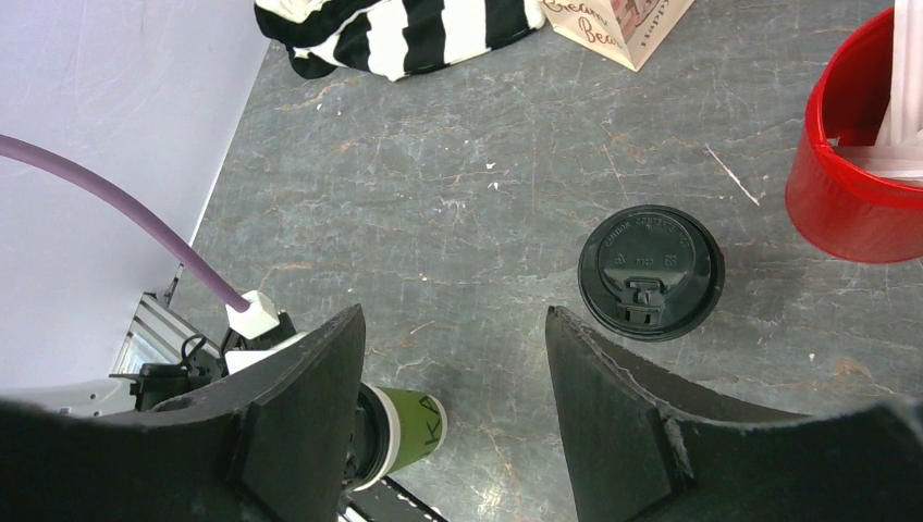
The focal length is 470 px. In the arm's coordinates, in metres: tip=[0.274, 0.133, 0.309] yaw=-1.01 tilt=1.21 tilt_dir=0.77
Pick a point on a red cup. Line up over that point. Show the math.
Red cup: at (853, 211)
Where the gripper would land: (630, 363)
Gap right in the image ≈ 0.145 m
Gap up in the image ≈ 0.071 m
Image right, in the arm's axes = (cos(yaw), sin(yaw)) = (cos(-1.01), sin(-1.01)) = (0.532, -0.847)
Image up, in the arm's axes = (-sin(yaw), cos(yaw)) = (0.847, 0.532)
Move = gap right · image right + gap up · image up = 0.145 · (0.532, -0.847) + 0.071 · (0.847, 0.532) = (0.137, -0.085) m
Target = tip + move = (0.274, 0.133) + (0.137, -0.085) = (0.411, 0.048) m
Length of the move = √(0.137² + (-0.085)²) = 0.161 m
Lined up already (within 0.02 m)? 0.161 ≥ 0.02, so no
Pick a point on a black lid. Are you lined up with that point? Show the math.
Black lid: at (652, 261)
Where the gripper would land: (630, 363)
Gap right in the image ≈ 0.040 m
Gap up in the image ≈ 0.055 m
Image right, in the arm's axes = (cos(yaw), sin(yaw)) = (cos(-1.01), sin(-1.01)) = (0.532, -0.847)
Image up, in the arm's axes = (-sin(yaw), cos(yaw)) = (0.847, 0.532)
Move = gap right · image right + gap up · image up = 0.040 · (0.532, -0.847) + 0.055 · (0.847, 0.532) = (0.068, -0.005) m
Target = tip + move = (0.274, 0.133) + (0.068, -0.005) = (0.342, 0.128) m
Length of the move = √(0.068² + (-0.005)²) = 0.068 m
Lined up (within 0.02 m)? 0.068 ≥ 0.02, so no
